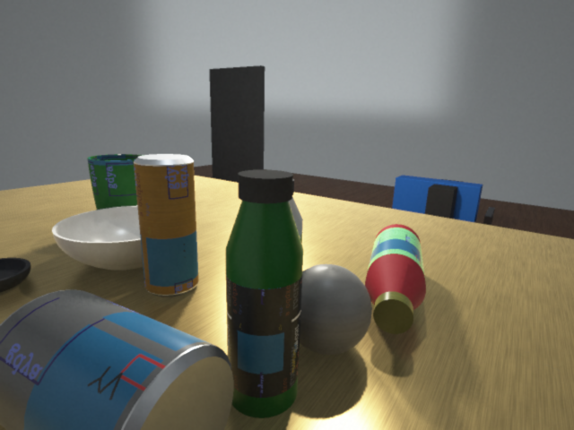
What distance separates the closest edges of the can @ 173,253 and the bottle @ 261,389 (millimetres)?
124 mm
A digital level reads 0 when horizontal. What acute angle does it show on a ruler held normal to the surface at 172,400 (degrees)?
0°
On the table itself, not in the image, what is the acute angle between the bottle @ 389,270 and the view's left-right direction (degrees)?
72°
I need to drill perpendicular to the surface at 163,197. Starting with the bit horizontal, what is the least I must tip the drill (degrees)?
0°
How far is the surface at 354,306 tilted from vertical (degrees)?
28°
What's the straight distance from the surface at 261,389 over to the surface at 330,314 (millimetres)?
64 mm
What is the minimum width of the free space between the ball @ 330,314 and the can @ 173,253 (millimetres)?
115 mm
